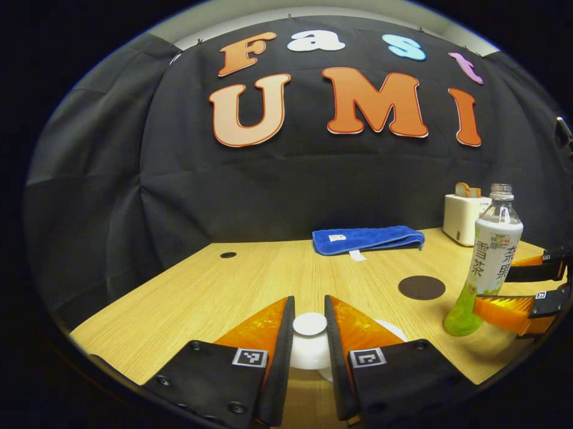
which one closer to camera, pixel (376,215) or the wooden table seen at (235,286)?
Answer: the wooden table seen at (235,286)
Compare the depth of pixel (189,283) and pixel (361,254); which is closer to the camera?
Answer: pixel (189,283)
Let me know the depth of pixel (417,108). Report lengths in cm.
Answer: approximately 46 cm
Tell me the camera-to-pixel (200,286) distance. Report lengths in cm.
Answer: approximately 39 cm
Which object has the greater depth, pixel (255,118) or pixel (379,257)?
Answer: pixel (255,118)
